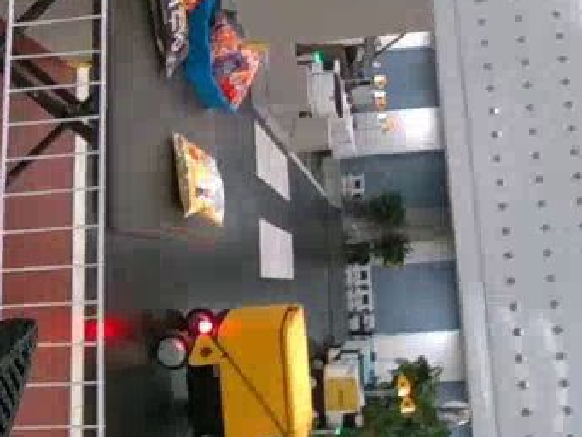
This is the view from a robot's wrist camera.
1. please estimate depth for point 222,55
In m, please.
1.66 m.
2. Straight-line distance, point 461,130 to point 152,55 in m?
1.10 m.
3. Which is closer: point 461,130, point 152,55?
Point 461,130.
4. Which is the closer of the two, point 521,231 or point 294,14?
Point 521,231.
